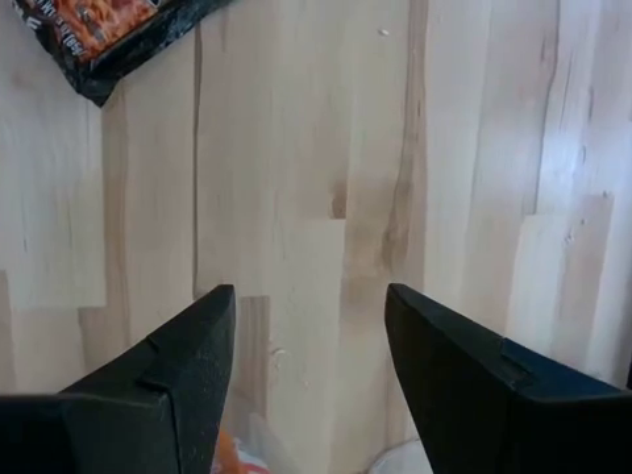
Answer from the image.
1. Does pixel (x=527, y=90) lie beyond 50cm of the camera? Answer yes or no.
no
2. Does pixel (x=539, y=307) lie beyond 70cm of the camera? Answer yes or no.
no
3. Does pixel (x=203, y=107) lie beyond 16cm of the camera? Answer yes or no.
yes
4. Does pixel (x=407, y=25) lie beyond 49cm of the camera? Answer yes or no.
no
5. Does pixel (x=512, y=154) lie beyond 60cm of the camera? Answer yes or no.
no
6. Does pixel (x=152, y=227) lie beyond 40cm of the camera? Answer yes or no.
no
